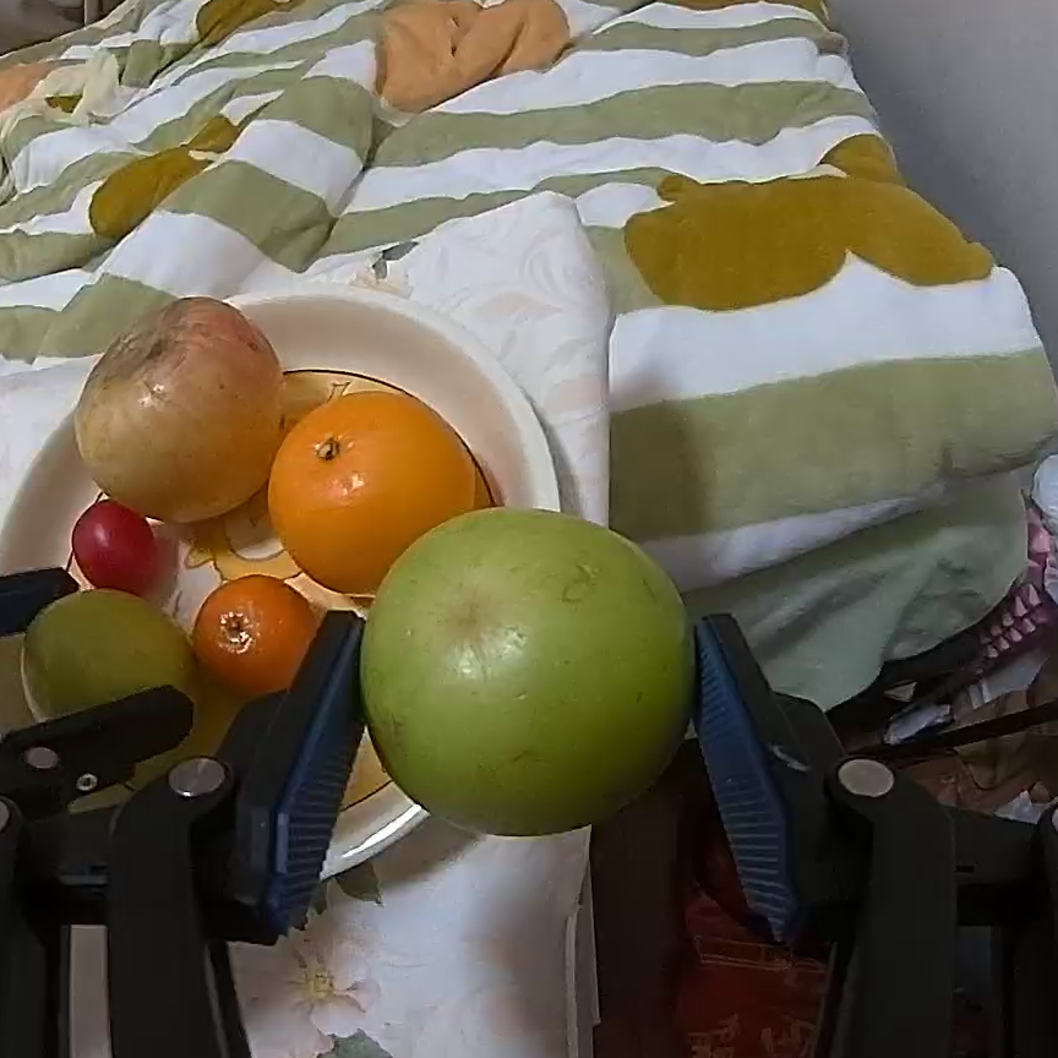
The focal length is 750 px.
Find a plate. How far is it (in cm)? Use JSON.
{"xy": [336, 339], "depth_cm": 25.9}
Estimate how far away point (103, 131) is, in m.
0.747
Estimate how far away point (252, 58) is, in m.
0.808
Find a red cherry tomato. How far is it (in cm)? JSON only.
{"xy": [118, 555], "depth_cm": 21.6}
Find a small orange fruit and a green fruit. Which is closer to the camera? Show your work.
Small orange fruit: at (370, 472), depth ≈ 18.8 cm
Green fruit: at (525, 648), depth ≈ 9.5 cm
Depths: 9.5 < 18.8
Closer: green fruit
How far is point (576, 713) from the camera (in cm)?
9.3
